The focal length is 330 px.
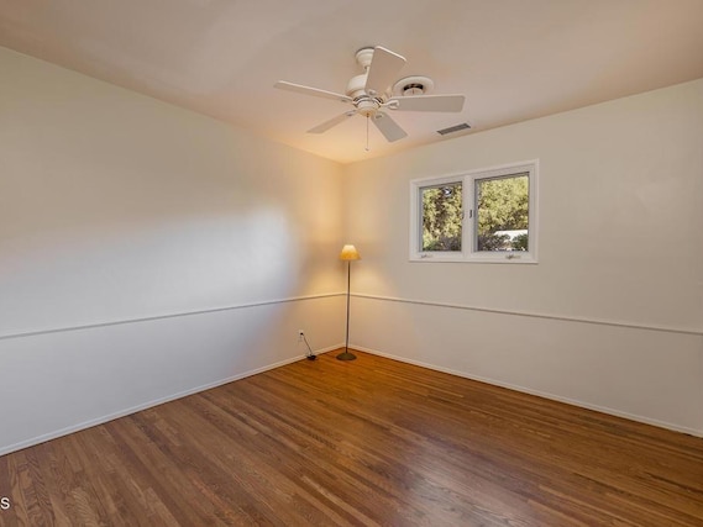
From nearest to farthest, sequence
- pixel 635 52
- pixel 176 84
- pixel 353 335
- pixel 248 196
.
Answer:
pixel 635 52 → pixel 176 84 → pixel 248 196 → pixel 353 335

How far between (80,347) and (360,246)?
3115 millimetres

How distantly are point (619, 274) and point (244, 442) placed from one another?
3232 mm

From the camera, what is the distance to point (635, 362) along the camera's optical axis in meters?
2.68

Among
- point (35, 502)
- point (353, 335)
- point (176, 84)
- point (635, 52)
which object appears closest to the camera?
point (35, 502)

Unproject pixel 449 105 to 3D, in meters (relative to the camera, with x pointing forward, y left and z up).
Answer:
(2.06, -0.61, 0.98)

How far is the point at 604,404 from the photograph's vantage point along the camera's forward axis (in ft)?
9.23

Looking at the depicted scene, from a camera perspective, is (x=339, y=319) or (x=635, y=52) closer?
(x=635, y=52)

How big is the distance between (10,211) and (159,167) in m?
1.04

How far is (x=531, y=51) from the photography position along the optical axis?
2.11 meters

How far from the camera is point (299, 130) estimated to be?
3470 mm

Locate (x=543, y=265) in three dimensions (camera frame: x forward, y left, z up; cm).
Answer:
(313, -181, -2)

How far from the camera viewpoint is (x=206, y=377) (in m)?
3.28

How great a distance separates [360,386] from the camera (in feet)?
11.0

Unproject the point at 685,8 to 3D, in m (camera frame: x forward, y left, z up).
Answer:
(1.74, -1.75, 1.34)

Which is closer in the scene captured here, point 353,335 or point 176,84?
point 176,84

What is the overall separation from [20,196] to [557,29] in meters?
3.54

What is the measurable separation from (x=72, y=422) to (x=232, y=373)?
4.32 feet

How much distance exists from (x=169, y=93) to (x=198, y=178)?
0.73m

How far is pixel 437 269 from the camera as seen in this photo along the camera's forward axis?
12.7ft

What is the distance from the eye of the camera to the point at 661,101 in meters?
2.55

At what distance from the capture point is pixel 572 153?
9.66 feet
